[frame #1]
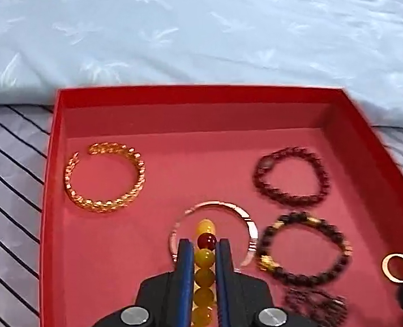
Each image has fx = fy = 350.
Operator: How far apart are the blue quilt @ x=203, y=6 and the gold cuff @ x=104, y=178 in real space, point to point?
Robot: 24.7 centimeters
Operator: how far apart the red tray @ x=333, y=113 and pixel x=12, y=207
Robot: 27.6 centimeters
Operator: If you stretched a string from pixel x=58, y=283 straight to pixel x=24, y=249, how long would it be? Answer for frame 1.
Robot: 4.4 centimeters
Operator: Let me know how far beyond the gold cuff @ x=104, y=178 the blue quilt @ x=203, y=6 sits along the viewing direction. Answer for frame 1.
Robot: 13.6 centimeters
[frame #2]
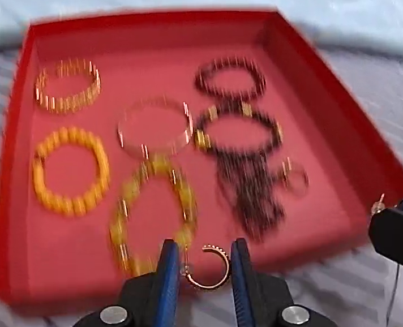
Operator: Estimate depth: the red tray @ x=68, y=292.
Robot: 13.2 centimeters
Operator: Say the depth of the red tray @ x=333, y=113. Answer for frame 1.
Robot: 29.9 centimeters
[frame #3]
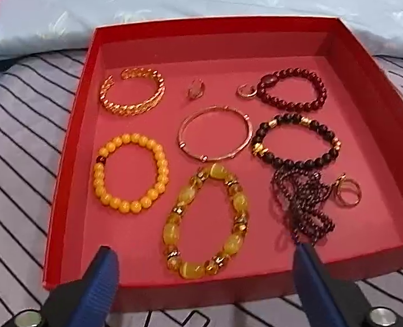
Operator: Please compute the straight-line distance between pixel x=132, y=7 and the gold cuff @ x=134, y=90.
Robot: 10.2 centimeters
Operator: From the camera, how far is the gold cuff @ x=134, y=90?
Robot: 30.7 centimeters
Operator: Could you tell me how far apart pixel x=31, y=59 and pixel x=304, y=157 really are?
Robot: 30.8 centimeters
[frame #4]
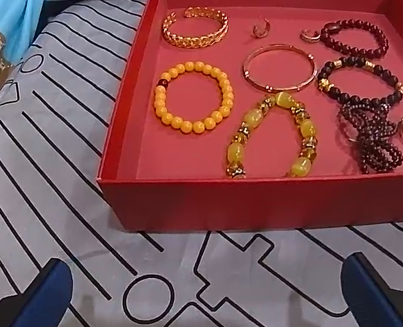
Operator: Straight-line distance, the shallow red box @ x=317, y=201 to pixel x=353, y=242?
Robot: 4.2 centimeters
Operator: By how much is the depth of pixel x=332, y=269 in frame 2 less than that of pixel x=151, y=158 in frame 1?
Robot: 5.7 centimeters
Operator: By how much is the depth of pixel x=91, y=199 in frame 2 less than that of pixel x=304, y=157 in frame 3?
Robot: 4.4 centimeters
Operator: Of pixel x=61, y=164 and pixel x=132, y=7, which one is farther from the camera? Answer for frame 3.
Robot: pixel x=132, y=7
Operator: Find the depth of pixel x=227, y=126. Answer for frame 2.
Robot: 27.2 centimeters
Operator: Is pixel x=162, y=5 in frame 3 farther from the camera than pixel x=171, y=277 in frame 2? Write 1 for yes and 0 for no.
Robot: 1
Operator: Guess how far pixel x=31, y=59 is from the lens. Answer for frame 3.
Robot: 35.0 centimeters
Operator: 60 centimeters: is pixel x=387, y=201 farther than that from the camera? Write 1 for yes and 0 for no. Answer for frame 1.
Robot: 0
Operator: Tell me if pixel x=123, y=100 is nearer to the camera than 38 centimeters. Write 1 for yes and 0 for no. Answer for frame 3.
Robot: 1
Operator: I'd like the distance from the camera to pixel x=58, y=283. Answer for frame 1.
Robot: 17.1 centimeters
